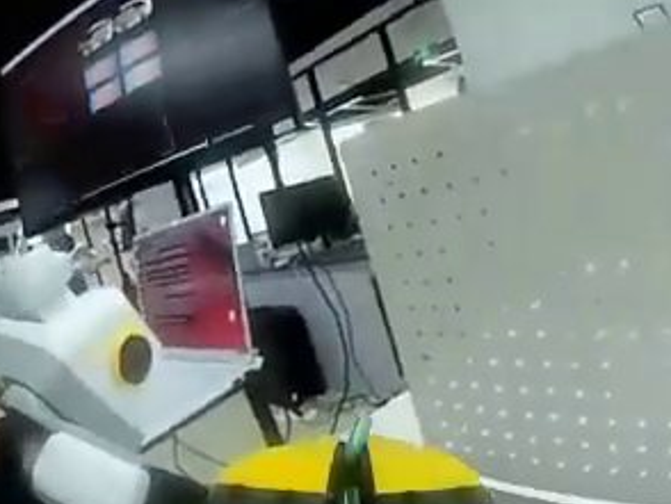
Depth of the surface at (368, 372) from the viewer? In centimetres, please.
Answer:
273.1
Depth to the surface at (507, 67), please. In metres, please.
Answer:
2.574
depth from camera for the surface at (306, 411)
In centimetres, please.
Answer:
258.5
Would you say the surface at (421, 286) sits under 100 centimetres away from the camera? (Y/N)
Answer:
Y
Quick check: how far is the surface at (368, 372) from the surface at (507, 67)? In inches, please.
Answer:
77.5
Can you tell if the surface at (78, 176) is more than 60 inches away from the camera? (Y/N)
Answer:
N
